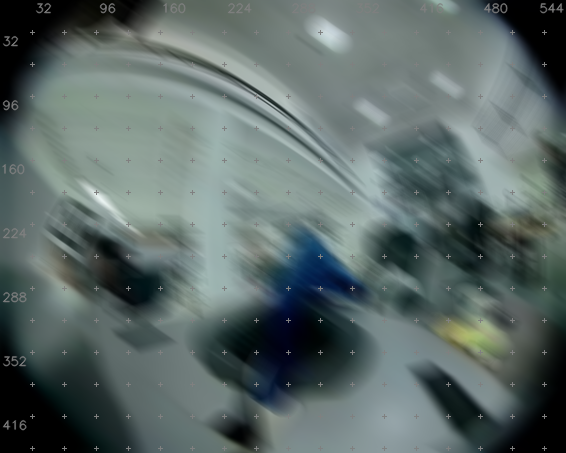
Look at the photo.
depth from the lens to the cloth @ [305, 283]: 0.1 meters
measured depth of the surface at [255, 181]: 2.8 meters
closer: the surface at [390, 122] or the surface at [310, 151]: the surface at [310, 151]
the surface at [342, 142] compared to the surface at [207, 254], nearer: the surface at [207, 254]
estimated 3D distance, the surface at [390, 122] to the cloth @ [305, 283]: 6.5 meters
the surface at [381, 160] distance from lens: 4.4 meters
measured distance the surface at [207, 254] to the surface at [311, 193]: 3.5 meters
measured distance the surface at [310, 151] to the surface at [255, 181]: 1.3 meters
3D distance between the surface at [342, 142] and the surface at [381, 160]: 1.8 meters
